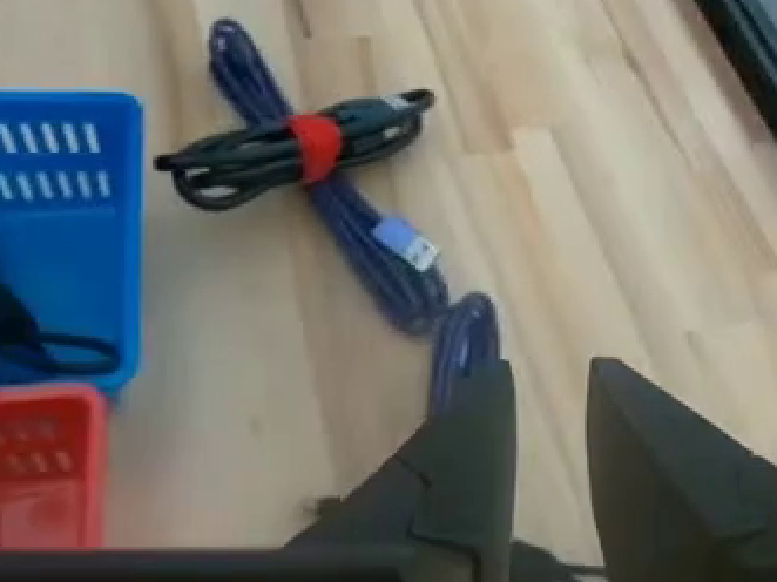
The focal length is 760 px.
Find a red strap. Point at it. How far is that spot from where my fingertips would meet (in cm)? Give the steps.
Where the fingertips would meet: pixel (559, 390), depth ~ 10.9 cm
Red strap: pixel (320, 139), depth ~ 30.9 cm
Ahead = object depth - fingertip depth = 30.9 - 10.9 = 20.0 cm
Right of the fingertips ~ -7.7 cm
Down from the fingertips ~ -6.7 cm
Straight-line distance = sqrt(ahead**2 + right**2 + down**2) = sqrt(20.0**2 + (-7.7)**2 + (-6.7)**2) = 22.5 cm
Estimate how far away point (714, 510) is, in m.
0.064
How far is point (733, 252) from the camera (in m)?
0.380
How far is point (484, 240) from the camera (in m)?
0.349
